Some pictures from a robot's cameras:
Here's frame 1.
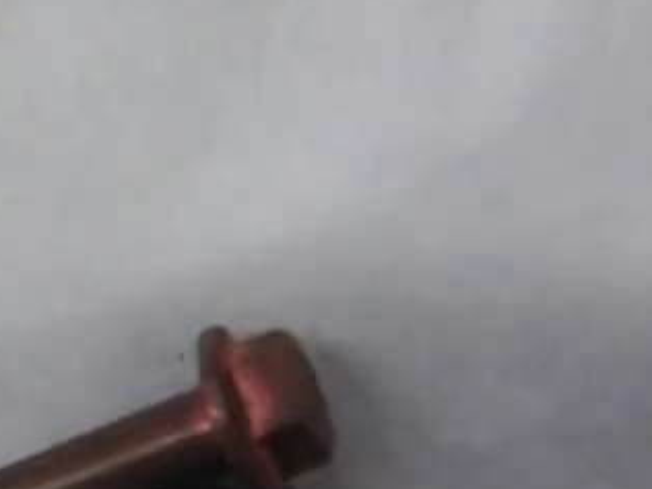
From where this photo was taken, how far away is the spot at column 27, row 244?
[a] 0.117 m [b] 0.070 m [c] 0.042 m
a
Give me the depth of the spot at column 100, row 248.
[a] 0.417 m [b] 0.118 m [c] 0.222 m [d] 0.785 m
b
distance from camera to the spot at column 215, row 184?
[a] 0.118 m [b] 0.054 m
a
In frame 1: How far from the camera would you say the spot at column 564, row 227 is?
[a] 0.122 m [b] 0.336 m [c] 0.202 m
a
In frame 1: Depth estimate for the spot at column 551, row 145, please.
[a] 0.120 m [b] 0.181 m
a
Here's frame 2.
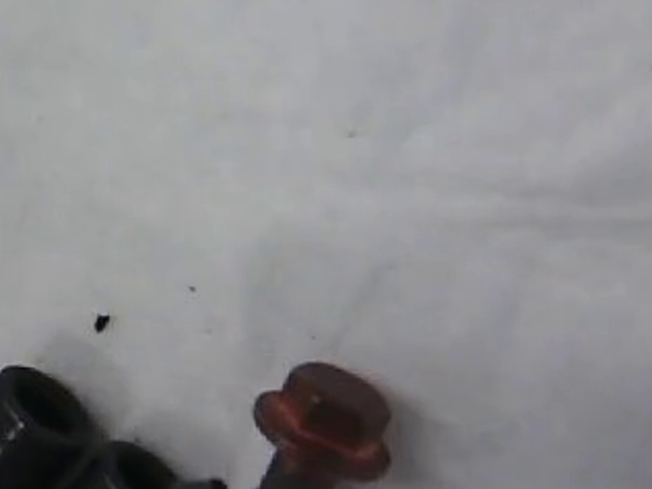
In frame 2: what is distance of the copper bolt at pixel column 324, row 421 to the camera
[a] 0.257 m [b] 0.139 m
b
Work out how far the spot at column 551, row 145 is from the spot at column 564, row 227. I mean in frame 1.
0.010 m.
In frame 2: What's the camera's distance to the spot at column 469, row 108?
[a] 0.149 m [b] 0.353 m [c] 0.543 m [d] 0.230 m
a
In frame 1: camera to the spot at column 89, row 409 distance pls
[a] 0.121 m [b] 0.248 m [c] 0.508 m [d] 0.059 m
a
